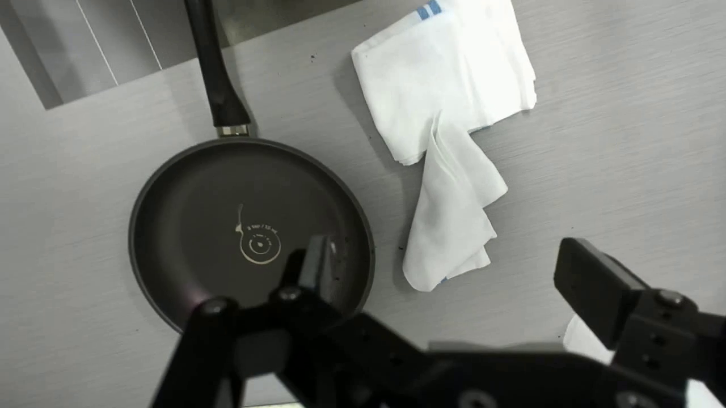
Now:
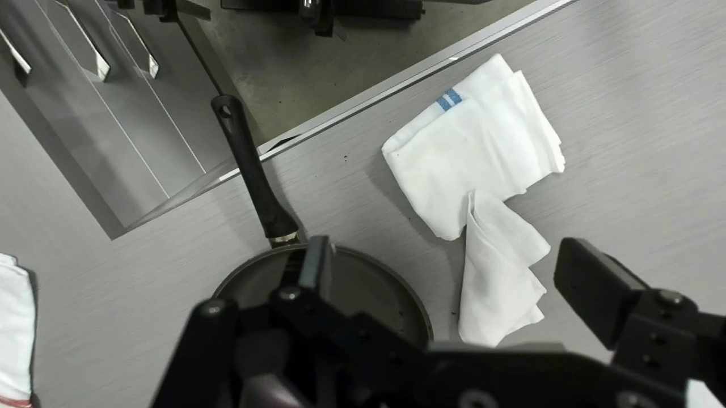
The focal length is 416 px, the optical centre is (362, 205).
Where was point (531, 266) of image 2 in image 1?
[485, 207]
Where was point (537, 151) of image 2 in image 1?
[511, 82]
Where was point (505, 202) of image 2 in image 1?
[470, 133]
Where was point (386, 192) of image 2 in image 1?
[350, 104]
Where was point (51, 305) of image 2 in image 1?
out of view
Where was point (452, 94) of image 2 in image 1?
[434, 5]
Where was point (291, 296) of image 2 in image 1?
on the gripper
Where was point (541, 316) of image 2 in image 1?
[487, 261]
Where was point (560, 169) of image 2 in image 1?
[531, 107]
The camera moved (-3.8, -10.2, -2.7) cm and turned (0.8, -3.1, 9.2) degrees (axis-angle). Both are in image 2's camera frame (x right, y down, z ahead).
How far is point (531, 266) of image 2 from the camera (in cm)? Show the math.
Same point in image 1: (485, 207)
Lens distortion: small
With the camera's turn undone = (485, 207) rotated by (-0.8, 3.1, -9.2) degrees = (509, 191)
Disparity in y = 191 - 266 = -75 px
Pixels from centre = 191 - 205 = -14 px
Depth = (focal length * move down - pixels from centre * move ahead) / disparity = (416 * (-10.2) - (-14) * (-2.7)) / (-75) = (-4243.2 - 37.8) / (-75) = -4281 / (-75) = 57.1 cm
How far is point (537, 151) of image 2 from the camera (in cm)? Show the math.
Same point in image 1: (511, 82)
Lens distortion: small
With the camera's turn undone = (511, 82) rotated by (-0.8, 3.1, -9.2) degrees = (514, 62)
Disparity in y = 62 - 151 = -89 px
Pixels from centre = 62 - 205 = -143 px
Depth = (focal length * move down - pixels from centre * move ahead) / disparity = (416 * (-10.2) - (-143) * (-2.7)) / (-89) = (-4243.2 - 386.1) / (-89) = -4629.3 / (-89) = 52.0 cm
